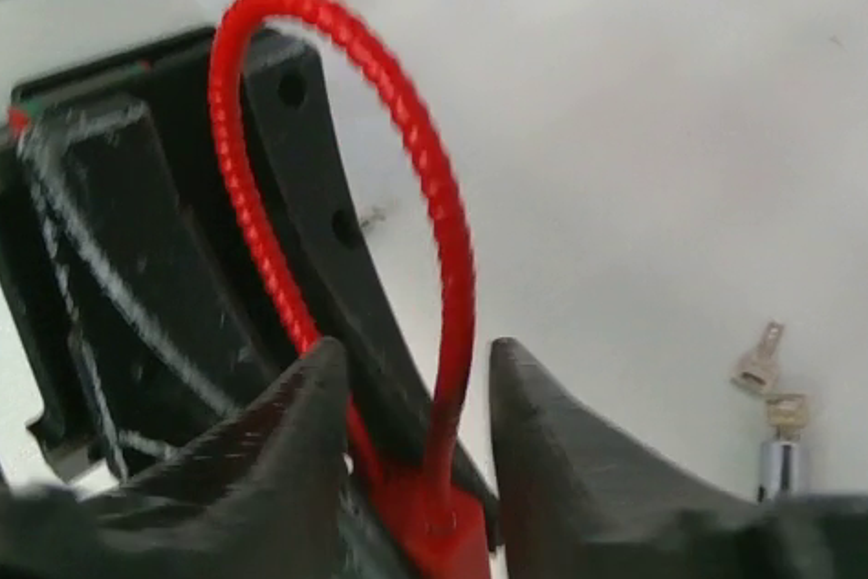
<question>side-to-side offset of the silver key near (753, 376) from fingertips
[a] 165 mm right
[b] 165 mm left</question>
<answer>[a] 165 mm right</answer>
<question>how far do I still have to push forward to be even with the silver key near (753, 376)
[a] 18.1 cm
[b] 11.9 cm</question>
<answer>[b] 11.9 cm</answer>
